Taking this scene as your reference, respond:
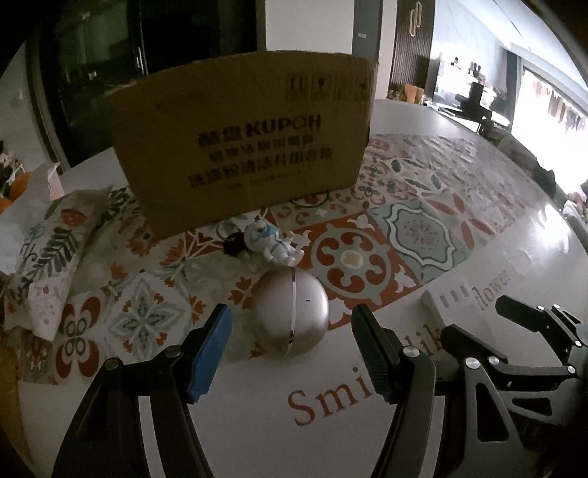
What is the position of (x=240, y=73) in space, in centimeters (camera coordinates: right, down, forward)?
(-3.5, -12.1, 11.8)

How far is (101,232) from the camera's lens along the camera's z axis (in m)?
0.213

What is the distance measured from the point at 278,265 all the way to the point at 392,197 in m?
0.168

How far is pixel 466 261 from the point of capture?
187 millimetres

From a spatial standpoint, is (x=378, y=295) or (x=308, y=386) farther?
(x=378, y=295)

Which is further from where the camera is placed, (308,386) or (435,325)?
(435,325)

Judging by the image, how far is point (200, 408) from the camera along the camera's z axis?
0.369ft

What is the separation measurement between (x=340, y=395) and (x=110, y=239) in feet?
0.926

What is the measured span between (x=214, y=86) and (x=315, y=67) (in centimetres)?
7.8

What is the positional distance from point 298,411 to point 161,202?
0.631 ft

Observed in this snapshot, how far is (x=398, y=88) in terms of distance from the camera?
2.023 m

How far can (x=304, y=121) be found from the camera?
0.167 m

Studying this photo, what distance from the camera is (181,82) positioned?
10.5 cm

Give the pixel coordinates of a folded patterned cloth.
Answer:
(55, 250)

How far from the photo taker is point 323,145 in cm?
19.3

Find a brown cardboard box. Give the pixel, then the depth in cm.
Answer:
(242, 147), 16.5 cm

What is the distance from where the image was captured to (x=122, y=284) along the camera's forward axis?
0.169 metres

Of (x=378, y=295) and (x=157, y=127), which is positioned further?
(x=378, y=295)

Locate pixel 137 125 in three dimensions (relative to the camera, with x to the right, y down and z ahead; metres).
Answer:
(-0.108, -0.087, 0.112)
